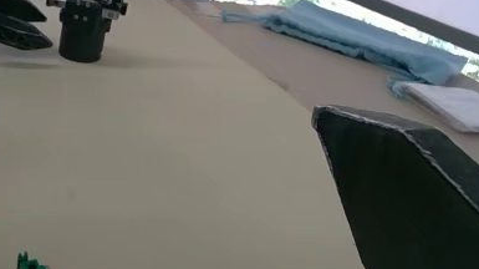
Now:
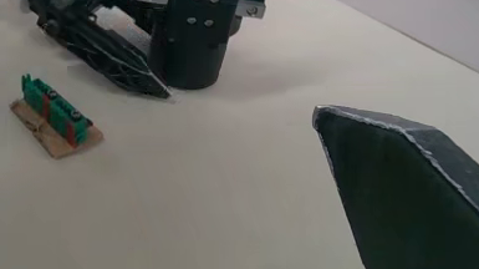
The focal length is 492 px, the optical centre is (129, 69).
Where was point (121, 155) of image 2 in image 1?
out of view
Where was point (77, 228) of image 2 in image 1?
out of view
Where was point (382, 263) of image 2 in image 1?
on the gripper
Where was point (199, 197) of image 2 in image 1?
out of view
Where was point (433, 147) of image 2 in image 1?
on the gripper
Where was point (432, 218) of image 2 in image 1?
on the gripper
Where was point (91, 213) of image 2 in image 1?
out of view
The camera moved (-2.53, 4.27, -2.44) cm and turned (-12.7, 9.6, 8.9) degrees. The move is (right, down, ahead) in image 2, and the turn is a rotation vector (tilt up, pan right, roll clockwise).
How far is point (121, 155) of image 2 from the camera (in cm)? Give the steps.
In image 1: out of view, so can't triangulate
Estimated depth ≈ 24.7 cm
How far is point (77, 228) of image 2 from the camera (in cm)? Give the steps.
In image 1: out of view, so can't triangulate
Estimated depth ≈ 20.5 cm
